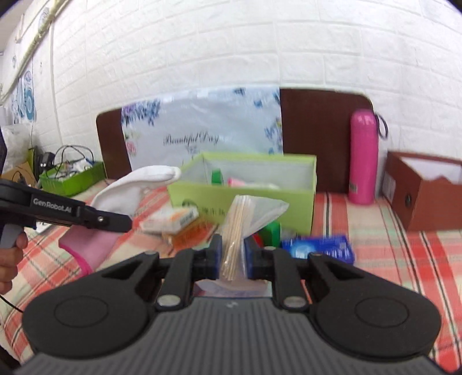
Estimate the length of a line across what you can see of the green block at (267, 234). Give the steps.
Real size ≈ 3.4 cm
Opposite edges: (258, 234), (280, 234)
Size in pixels = 280 - 258 = 22 px
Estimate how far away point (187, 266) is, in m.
0.079
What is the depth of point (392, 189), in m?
0.378
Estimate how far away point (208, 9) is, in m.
0.410
